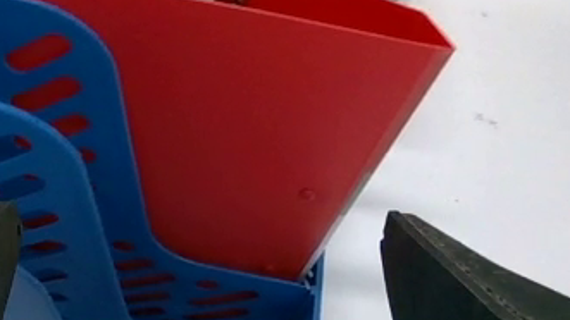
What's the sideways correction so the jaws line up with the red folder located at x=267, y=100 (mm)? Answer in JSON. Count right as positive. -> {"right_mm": 23}
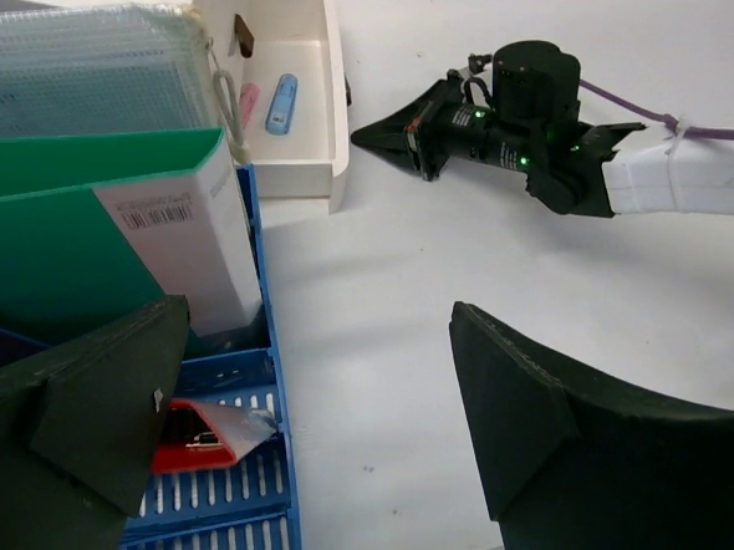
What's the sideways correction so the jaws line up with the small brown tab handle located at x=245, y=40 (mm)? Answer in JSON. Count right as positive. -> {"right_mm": -83}
